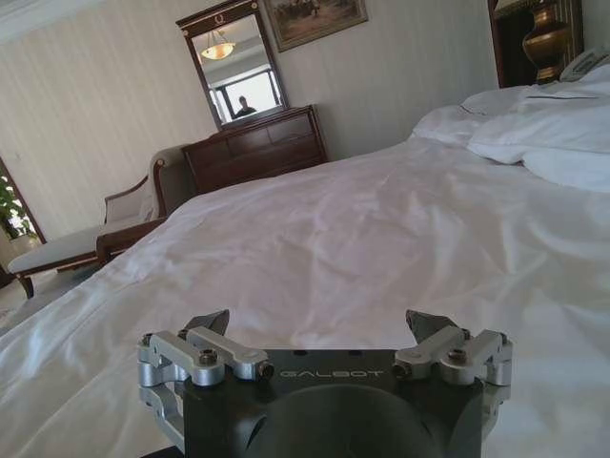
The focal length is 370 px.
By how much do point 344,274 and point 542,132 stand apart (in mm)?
440

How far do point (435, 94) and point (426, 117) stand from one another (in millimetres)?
1981

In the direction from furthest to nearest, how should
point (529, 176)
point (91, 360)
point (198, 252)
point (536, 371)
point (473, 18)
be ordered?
point (473, 18), point (198, 252), point (529, 176), point (91, 360), point (536, 371)

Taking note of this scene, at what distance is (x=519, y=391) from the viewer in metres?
0.267

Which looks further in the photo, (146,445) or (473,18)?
(473,18)

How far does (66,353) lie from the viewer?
0.551 m

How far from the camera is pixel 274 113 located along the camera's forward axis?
3.404m

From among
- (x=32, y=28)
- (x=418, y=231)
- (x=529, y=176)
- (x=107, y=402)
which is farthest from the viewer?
(x=32, y=28)

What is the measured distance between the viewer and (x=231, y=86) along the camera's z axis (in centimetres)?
336.3

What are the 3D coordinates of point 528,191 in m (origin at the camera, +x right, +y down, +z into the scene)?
(0.382, -0.068, 0.620)

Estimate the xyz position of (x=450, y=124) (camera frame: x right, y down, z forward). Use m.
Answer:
(0.493, -0.353, 1.223)

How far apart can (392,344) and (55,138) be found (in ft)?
14.295

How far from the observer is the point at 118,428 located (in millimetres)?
368

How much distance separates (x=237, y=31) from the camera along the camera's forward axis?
320.6 cm

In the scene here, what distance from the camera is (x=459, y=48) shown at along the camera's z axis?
3116 mm

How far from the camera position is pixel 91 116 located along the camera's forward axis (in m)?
3.624

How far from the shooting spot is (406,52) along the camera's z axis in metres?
3.166

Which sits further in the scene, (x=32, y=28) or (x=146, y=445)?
(x=32, y=28)

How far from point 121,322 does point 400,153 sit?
3.295 ft

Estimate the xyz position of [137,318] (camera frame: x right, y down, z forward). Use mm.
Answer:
(-265, 141, 605)

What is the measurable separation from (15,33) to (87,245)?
2081 millimetres

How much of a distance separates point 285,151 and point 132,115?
165.1 centimetres

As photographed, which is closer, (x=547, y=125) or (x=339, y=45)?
(x=547, y=125)
